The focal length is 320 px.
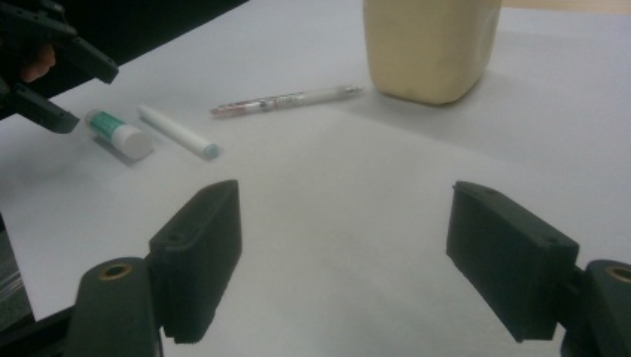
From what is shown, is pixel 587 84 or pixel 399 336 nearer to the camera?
pixel 399 336

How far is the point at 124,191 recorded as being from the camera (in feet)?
0.864

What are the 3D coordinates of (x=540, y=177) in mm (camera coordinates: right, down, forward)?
(136, 0, 194)

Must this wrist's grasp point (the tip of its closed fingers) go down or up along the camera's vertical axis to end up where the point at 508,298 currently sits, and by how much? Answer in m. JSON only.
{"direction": "down", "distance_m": 0.022}

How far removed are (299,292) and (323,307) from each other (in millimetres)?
16

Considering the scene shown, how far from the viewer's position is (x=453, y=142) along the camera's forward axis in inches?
9.09

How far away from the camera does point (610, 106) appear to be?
0.226 meters

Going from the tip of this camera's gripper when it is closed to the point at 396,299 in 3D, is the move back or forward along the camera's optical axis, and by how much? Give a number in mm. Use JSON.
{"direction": "forward", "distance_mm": 46}

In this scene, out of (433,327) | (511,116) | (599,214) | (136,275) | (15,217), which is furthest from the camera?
(15,217)

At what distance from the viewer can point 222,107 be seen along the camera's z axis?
31.4cm

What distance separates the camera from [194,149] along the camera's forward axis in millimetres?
283

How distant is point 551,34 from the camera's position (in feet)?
1.016

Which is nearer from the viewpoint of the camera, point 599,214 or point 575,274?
point 575,274

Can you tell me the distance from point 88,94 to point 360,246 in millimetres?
432

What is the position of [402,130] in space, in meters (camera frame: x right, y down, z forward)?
(0.068, -0.037, 0.251)

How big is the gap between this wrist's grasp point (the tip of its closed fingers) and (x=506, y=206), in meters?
0.050

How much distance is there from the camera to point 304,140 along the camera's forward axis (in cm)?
26.6

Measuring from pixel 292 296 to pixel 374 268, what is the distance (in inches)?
1.81

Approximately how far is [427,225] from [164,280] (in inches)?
6.03

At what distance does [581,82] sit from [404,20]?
15.3 centimetres

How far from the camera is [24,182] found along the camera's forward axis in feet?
0.991

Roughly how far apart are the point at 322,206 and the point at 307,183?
2.5 centimetres

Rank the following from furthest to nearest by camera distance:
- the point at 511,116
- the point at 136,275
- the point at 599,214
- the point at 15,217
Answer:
1. the point at 15,217
2. the point at 511,116
3. the point at 599,214
4. the point at 136,275

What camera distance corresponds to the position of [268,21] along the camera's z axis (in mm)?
499

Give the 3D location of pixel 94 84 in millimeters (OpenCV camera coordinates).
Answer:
(-309, -132, 450)

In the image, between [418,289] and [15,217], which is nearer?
[418,289]

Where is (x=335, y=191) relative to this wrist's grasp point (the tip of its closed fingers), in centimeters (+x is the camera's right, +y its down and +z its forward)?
(0.5, 0.2, 10.6)
